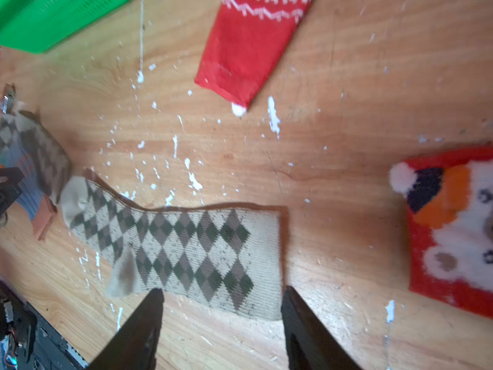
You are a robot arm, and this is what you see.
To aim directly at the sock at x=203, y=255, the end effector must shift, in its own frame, down.
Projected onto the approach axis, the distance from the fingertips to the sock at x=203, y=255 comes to 7.7 cm.
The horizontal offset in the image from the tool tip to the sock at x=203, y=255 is 1.9 cm left.
